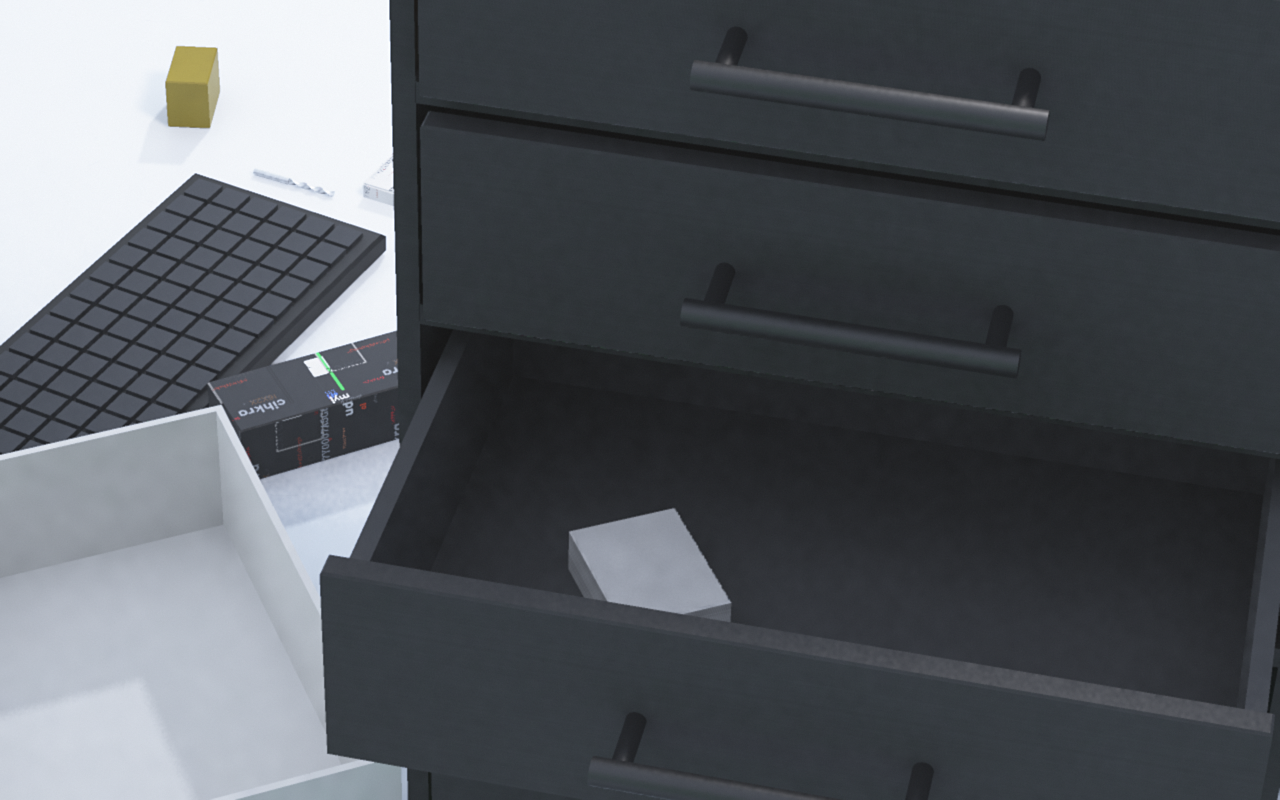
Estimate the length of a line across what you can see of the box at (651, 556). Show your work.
Real size ≈ 5.8 cm
Edge pixels: (569, 542), (709, 566)
Size in the image = √((709 − 569)² + (566 − 542)²) = 142 px
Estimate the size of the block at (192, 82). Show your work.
Real size ≈ 5.0 cm
Edge pixels: (190, 127), (194, 46)
Size in the image = √((194 − 190)² + (127 − 46)²) = 81 px
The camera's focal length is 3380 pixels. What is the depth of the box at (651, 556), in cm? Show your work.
Depth = focal length × real size ÷ size in the image = 3380 × 5.8 ÷ 142 = 138.1 cm
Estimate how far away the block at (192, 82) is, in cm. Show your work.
Depth = focal length × real size ÷ size in the image = 3380 × 5.0 ÷ 81 = 208.6 cm
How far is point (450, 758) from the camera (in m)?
1.284
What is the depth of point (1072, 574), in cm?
139.1
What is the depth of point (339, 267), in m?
1.905
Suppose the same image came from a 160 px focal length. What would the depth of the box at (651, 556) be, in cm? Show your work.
Depth = focal length × real size ÷ size in the image = 160 × 5.8 ÷ 142 = 6.5 cm
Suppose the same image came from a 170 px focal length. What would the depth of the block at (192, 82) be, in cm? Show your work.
Depth = focal length × real size ÷ size in the image = 170 × 5.0 ÷ 81 = 10.5 cm
